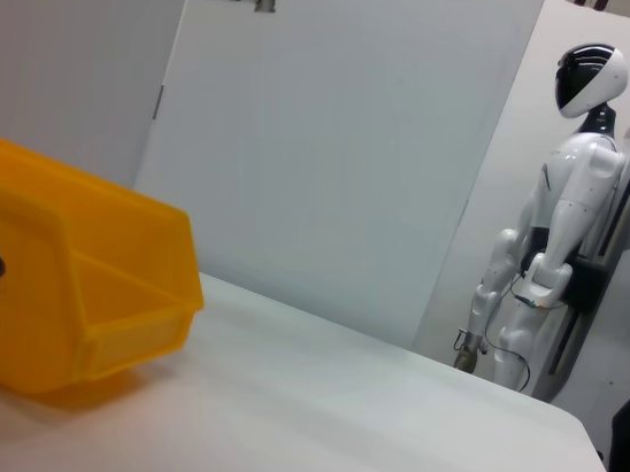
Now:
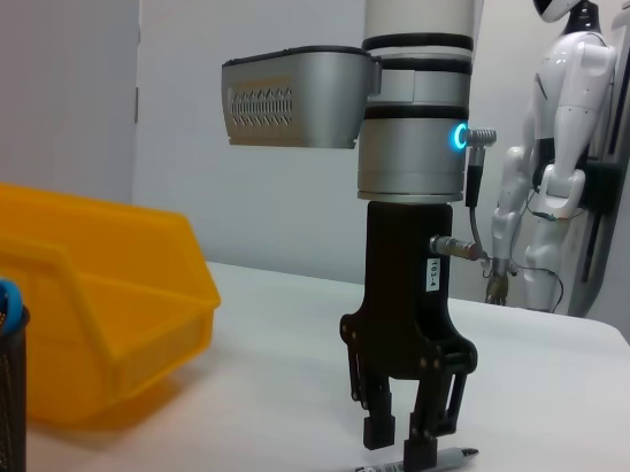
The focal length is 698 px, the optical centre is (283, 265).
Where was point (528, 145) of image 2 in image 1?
[522, 230]
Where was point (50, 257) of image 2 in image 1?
[48, 220]
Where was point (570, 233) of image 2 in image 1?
[547, 324]
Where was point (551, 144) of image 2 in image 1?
[545, 234]
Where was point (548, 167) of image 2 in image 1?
[538, 255]
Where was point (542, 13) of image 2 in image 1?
[561, 108]
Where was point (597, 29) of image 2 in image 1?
[611, 134]
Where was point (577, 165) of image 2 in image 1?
[566, 260]
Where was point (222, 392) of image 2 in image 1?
[185, 396]
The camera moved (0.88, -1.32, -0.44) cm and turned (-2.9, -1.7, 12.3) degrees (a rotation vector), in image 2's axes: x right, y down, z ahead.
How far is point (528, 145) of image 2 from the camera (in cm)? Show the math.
In image 1: (522, 230)
Lens distortion: small
Without the rotation = (522, 230) rotated by (2.9, 1.7, -12.3) degrees = (530, 141)
Parallax in y = 141 - 145 = -4 px, too small to triangulate
Estimated depth ≈ 212.9 cm
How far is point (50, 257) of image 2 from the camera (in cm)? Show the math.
In image 1: (48, 220)
Lens distortion: small
Without the rotation = (48, 220) rotated by (2.9, 1.7, -12.3) degrees = (62, 234)
Parallax in y = 234 - 257 = -23 px
Pixels from centre = 234 - 265 = -31 px
Depth = (focal length · move down - pixels from centre · move ahead) / parallax = (698 · (-1.32) - (-31) · (-0.44)) / (-23) = (-921.36 - 13.64) / (-23) = -935 / (-23) = 40.7 cm
